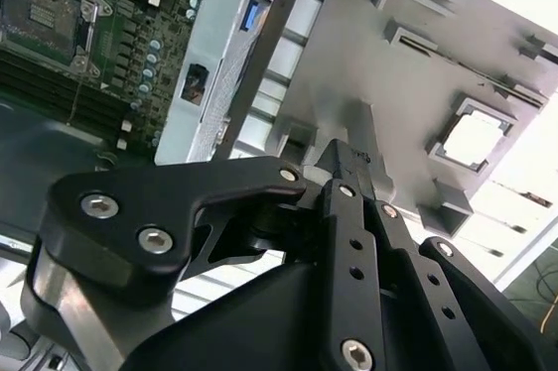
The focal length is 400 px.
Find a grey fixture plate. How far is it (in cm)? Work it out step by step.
Pixel: (353, 61)
Edges: (308, 41), (522, 130)
Size in the image = √((522 - 308)² + (130 - 41)²) = 232 px
True size ≈ 21.5 cm
Depth = focal length · true size / size in the image = 400 · 21.5 / 232 = 37.1 cm
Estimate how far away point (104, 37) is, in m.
0.32
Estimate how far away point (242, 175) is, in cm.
10.6
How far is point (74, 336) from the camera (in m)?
0.07
